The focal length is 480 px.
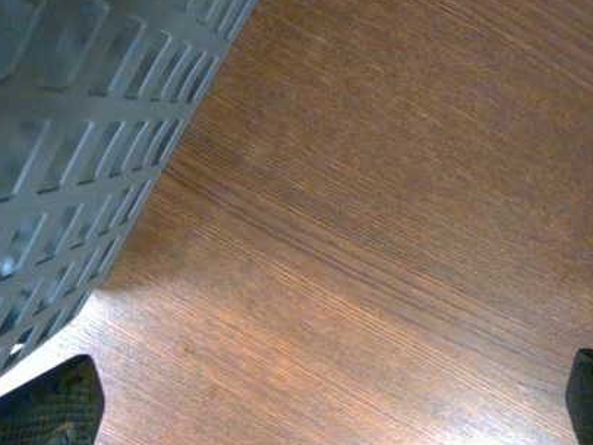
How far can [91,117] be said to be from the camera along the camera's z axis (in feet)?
0.518

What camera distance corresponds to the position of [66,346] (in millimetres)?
340

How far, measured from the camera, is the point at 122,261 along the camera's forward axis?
0.322m

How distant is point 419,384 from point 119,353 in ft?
0.657

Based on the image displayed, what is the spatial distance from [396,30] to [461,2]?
4.0cm

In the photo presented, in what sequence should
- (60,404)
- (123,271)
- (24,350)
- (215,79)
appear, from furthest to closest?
(123,271)
(215,79)
(24,350)
(60,404)

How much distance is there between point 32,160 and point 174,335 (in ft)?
0.667

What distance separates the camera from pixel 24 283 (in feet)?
0.615

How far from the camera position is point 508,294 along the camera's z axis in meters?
0.277

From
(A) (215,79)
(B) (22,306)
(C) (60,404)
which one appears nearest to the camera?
(C) (60,404)

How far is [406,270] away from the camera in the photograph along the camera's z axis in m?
0.287

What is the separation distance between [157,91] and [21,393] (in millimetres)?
141

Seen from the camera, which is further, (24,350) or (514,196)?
(514,196)

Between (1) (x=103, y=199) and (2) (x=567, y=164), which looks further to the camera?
(2) (x=567, y=164)

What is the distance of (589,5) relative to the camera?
244 mm

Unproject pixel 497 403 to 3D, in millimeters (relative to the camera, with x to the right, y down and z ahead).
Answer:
(125, 113, 289)

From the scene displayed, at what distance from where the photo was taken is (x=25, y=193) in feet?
0.491

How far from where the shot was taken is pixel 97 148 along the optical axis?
0.575 ft

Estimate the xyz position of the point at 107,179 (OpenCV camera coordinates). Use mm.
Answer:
(-76, -18, 200)

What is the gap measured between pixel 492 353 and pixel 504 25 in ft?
0.636

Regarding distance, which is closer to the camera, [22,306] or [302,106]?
[22,306]

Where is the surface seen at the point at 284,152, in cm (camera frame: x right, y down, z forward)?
(-0.6, -4.2, 29.0)

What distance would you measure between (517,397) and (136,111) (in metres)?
0.268
